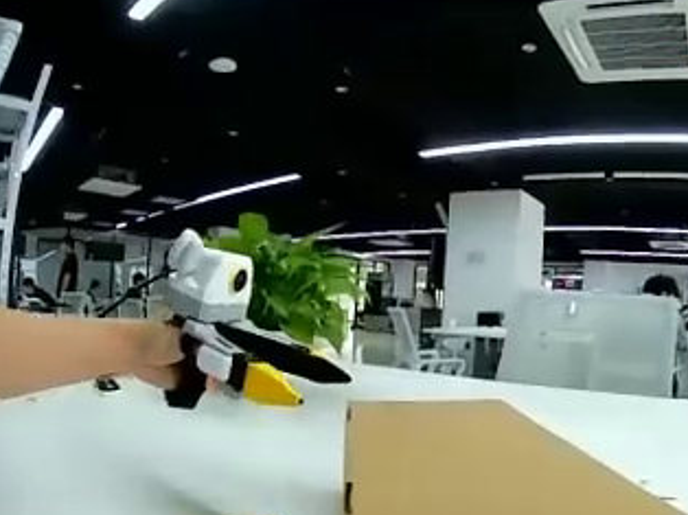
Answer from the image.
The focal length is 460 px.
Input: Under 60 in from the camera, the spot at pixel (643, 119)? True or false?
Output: false
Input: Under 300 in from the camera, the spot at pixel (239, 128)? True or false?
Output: true
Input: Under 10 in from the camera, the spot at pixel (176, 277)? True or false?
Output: false
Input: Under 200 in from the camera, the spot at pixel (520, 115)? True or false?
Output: true
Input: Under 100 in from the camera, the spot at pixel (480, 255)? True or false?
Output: false
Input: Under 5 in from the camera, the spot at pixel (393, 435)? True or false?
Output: false
